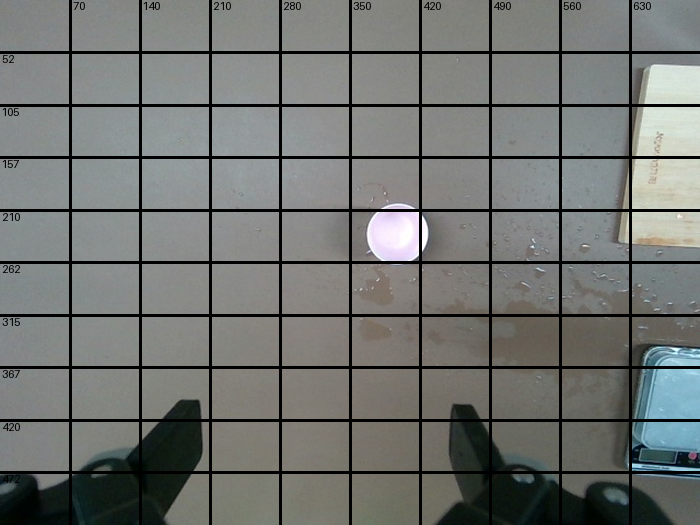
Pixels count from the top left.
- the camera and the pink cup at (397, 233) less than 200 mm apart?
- No.
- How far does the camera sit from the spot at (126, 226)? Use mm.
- 622 mm.
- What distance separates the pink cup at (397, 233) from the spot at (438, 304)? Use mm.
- 137 mm.
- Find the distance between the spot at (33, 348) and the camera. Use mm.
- 654 mm.
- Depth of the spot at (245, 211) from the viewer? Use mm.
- 615 mm.
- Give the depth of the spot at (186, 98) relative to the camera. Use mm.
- 593 mm.
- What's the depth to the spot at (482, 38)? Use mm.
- 572 mm.
